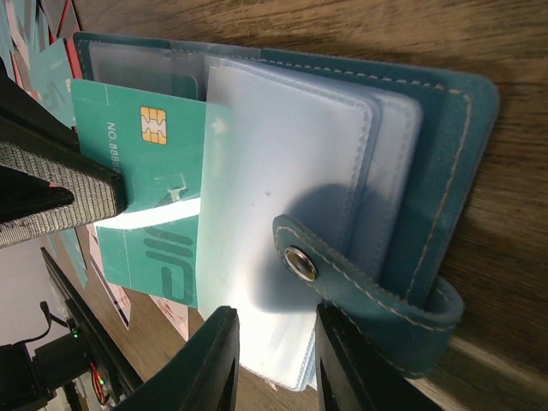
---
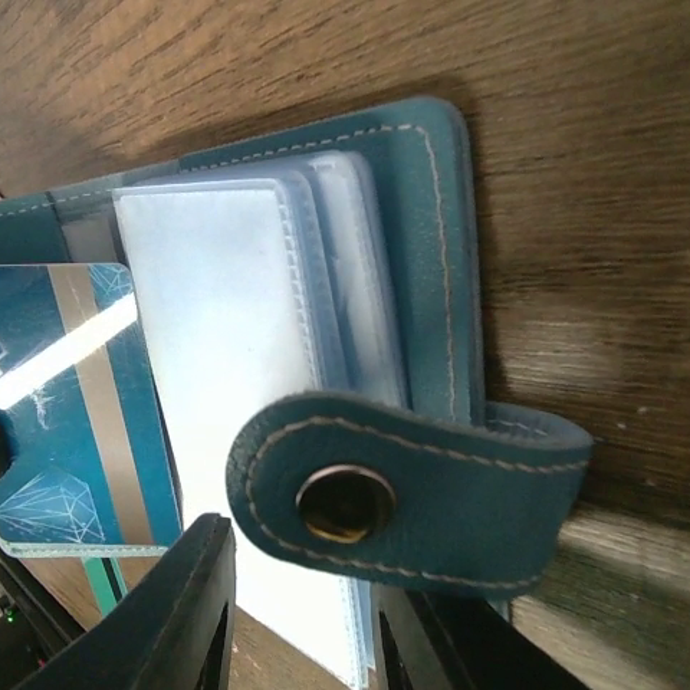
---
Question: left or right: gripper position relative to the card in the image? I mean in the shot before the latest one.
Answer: right

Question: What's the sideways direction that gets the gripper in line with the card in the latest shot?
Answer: left

